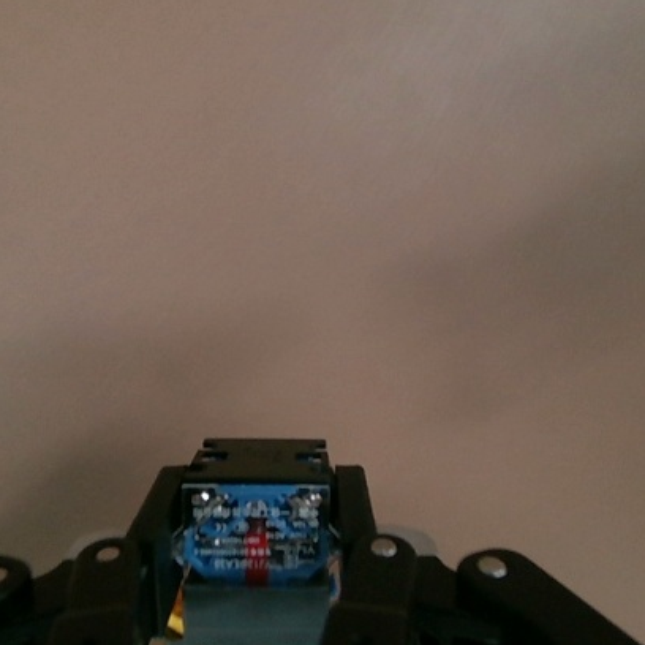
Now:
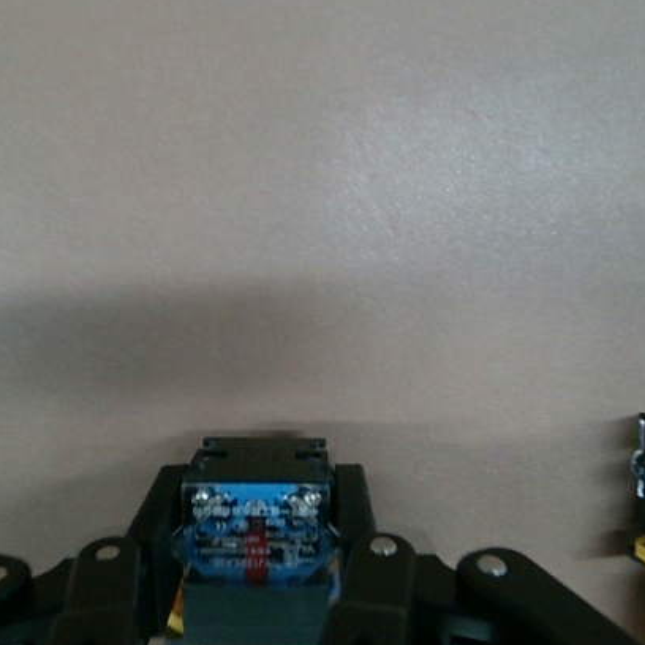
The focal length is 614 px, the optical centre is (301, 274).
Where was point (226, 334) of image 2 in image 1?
out of view
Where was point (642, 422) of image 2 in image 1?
out of view
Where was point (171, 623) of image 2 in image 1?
moved
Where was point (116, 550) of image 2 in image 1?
on the gripper
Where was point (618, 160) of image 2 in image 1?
out of view
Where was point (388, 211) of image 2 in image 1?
out of view
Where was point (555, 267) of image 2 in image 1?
out of view
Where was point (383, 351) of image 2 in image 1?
out of view
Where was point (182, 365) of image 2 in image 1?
out of view
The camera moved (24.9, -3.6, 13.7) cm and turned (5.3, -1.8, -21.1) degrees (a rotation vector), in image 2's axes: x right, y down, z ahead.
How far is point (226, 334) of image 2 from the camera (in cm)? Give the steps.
Match in image 1: out of view, so can't triangulate
Depth ≈ 17.0 cm
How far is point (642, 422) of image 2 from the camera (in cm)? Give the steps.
Match in image 1: out of view, so can't triangulate
Depth ≈ 16.8 cm
